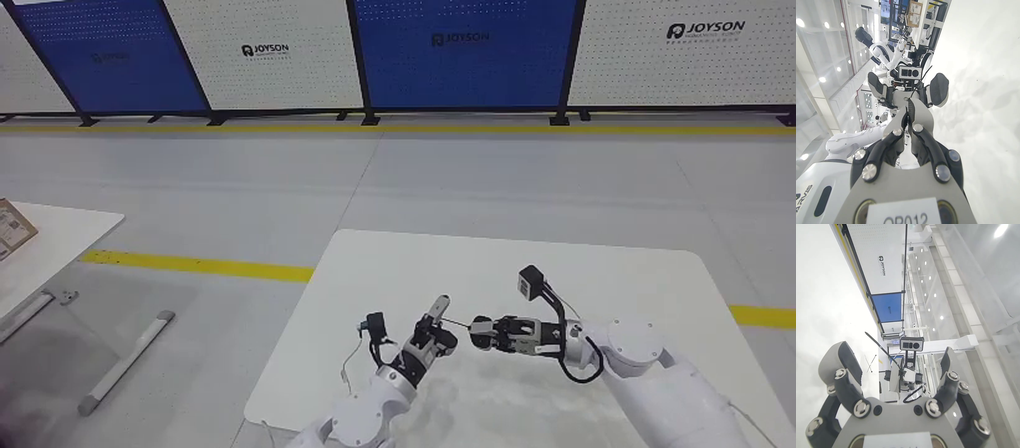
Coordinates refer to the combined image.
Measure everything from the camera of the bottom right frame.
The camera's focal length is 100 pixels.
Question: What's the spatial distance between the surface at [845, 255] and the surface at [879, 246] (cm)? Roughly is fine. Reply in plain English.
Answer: The distance of the surface at [845, 255] from the surface at [879, 246] is about 60 centimetres.

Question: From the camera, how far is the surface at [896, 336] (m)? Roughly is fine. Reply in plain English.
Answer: The camera sees the surface at [896, 336] at a depth of 4.12 metres.

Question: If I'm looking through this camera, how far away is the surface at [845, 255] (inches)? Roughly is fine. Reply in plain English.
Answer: From where the picture was taken, the surface at [845, 255] is about 60 inches away.

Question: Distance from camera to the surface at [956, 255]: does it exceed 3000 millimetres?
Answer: yes

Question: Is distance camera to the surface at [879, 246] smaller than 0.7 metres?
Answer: no

